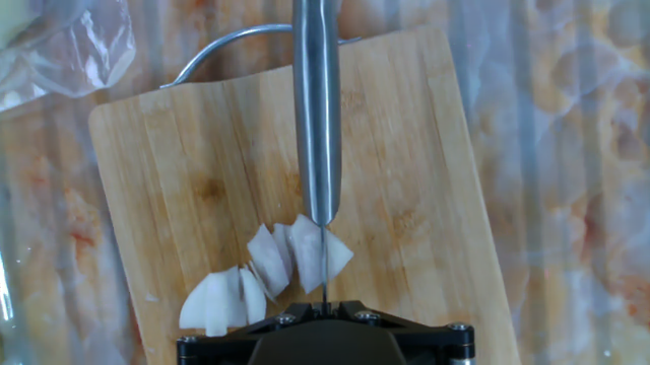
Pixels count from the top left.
**Question:** What's the as-the-crow-flies distance from the surface at (118, 346) to the surface at (316, 122)?
**Answer:** approximately 25.2 centimeters

**Question:** Is the distance from the camera to the surface at (148, 207) greater than the distance to the surface at (316, 122)?
**Answer:** yes

**Question:** Checking: how far is the surface at (51, 128) from my camera right now?
**Answer:** approximately 31.5 centimeters

**Question:** What distance separates the surface at (55, 256) from the camera?
**Answer:** approximately 32.1 centimeters

